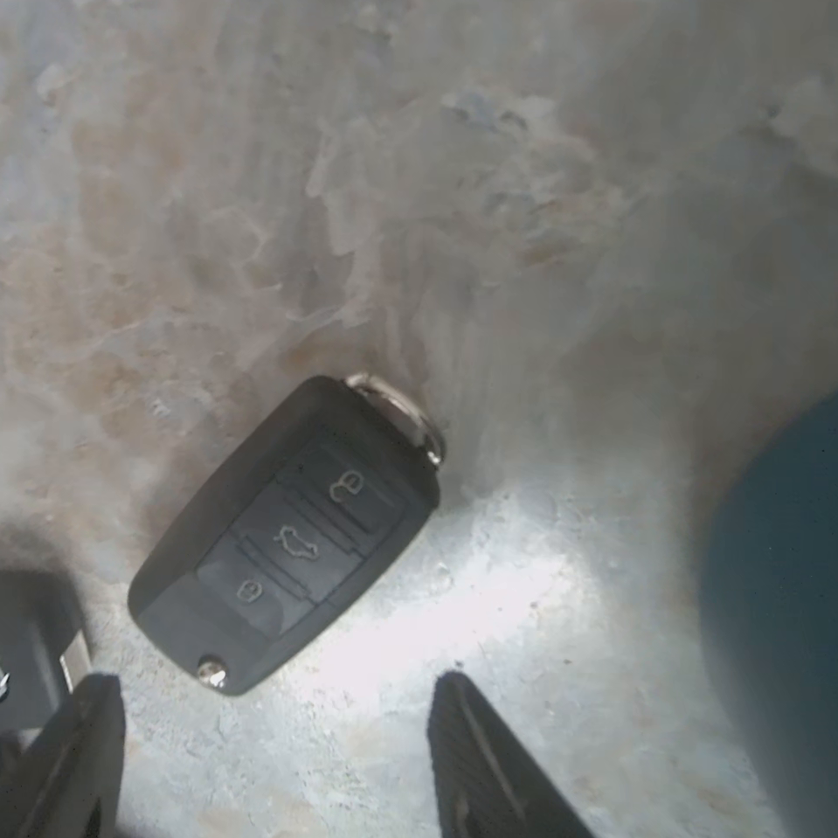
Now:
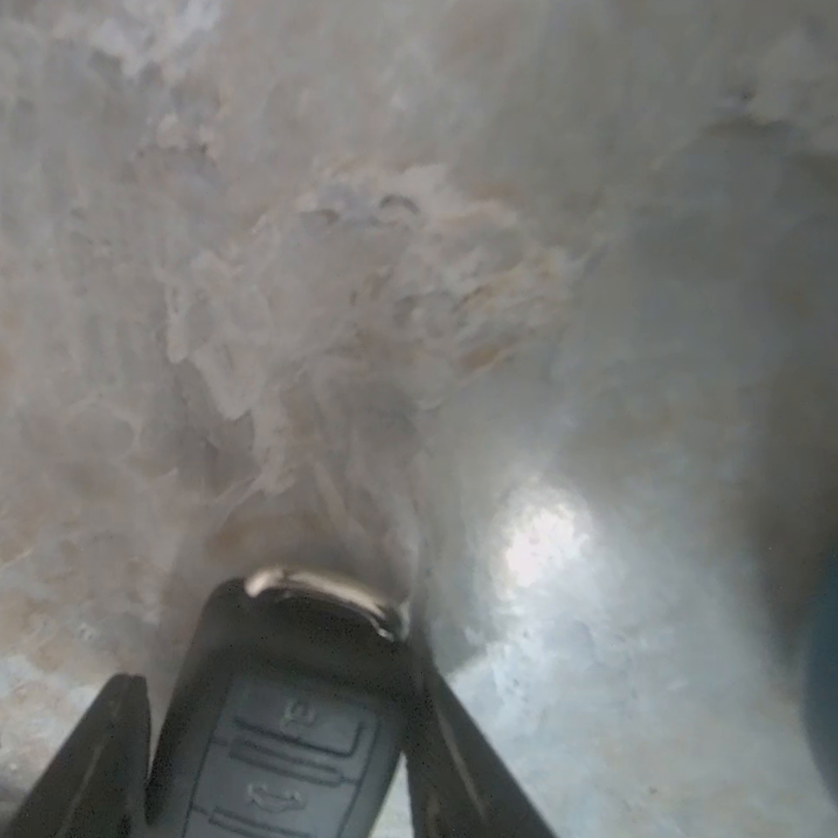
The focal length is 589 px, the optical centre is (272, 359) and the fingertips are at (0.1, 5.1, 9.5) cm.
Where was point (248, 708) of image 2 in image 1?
[313, 463]
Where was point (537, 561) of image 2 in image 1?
[532, 436]
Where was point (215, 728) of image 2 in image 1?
[280, 470]
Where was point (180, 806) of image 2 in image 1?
[221, 528]
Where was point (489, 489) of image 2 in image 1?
[513, 366]
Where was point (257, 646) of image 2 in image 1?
[337, 420]
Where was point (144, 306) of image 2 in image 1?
[301, 145]
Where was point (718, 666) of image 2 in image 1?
[645, 560]
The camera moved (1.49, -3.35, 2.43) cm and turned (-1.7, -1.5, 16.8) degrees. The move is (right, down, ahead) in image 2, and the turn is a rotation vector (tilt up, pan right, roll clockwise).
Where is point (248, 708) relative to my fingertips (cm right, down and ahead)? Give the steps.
Same point in image 1: (313, 463)
Lens distortion: small
With the camera's turn undone = (313, 463) rotated by (1.7, 1.5, -16.8) degrees = (354, 427)
Disparity in y = 427 − 708 = -281 px
Pixels from centre = 427 − 359 = 68 px
Depth = (focal length × move down − pixels from centre × move ahead) / disparity = (589 × (-3.35) − 68 × 2.43) / (-281) = (-1973.15 − 165.24) / (-281) = -2138.39 / (-281) = 7.6 cm
Right of the camera ≈ -0.3 cm
Down from the camera ≈ 4.2 cm
From the fingertips = (right, down, depth) − fingertips = (-0.3, 4.2, 7.6) − (0.1, 5.1, 9.5) = (-0.4, -0.9, -1.9) cm
Would the fingertips close on that exact spot? maybe
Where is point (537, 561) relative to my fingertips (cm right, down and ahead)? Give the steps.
Same point in image 1: (532, 436)
Lens distortion: small
With the camera's turn undone = (532, 436) rotated by (1.7, 1.5, -16.8) degrees = (559, 338)
Disparity in y = 338 − 561 = -223 px
Pixels from centre = 338 − 359 = -21 px
Depth = (focal length × move down − pixels from centre × move ahead) / disparity = (589 × (-3.35) − (-21) × 2.43) / (-223) = (-1973.15 − (-51.03)) / (-223) = -1922.12 / (-223) = 8.6 cm
Right of the camera ≈ 3.9 cm
Down from the camera ≈ 2.7 cm
From the fingertips = (right, down, depth) − fingertips = (3.9, 2.7, 8.6) − (0.1, 5.1, 9.5) = (3.8, -2.4, -0.9) cm
Would the fingertips close on that exact spot? no
